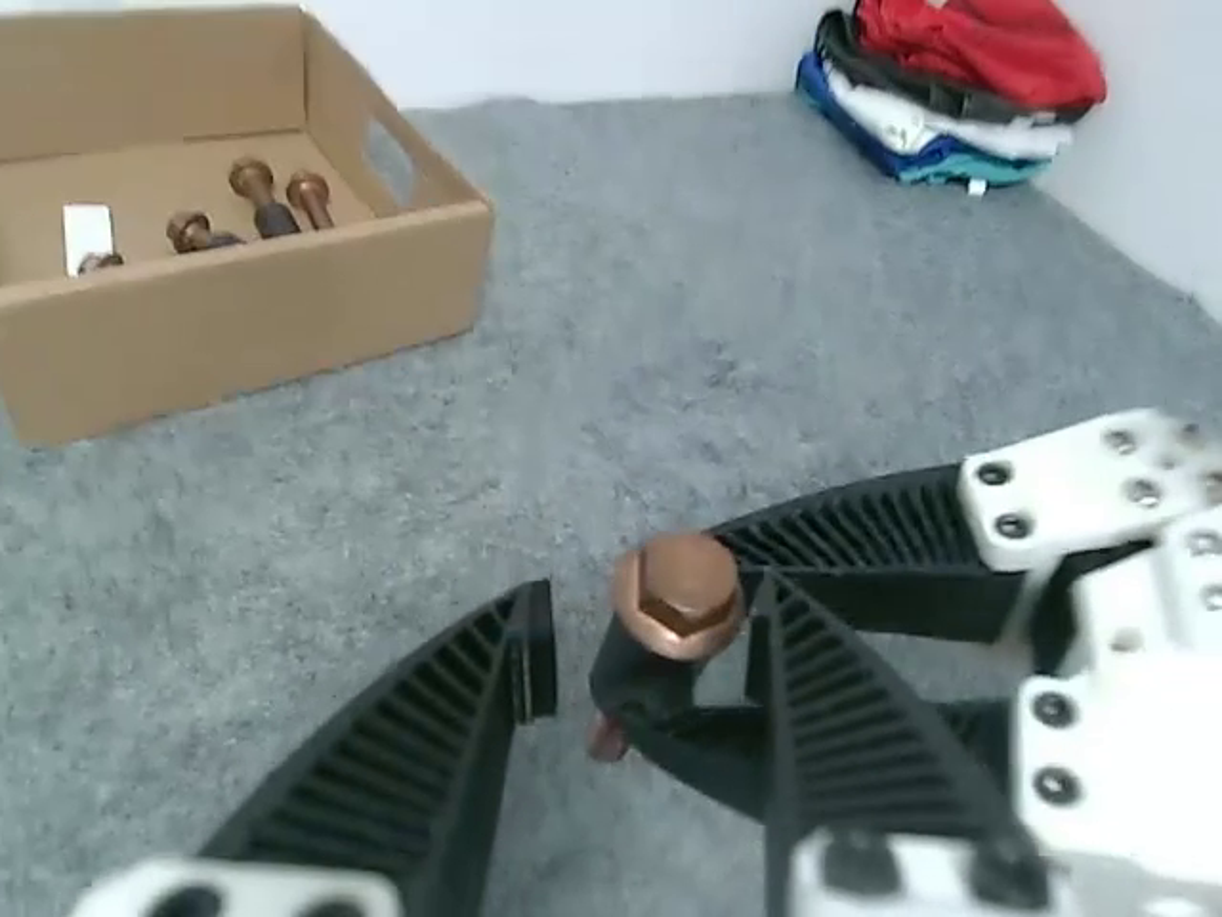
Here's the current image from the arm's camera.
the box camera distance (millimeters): 418
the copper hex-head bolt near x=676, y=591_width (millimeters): 19
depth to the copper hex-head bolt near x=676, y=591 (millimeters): 132
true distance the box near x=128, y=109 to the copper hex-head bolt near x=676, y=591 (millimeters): 420
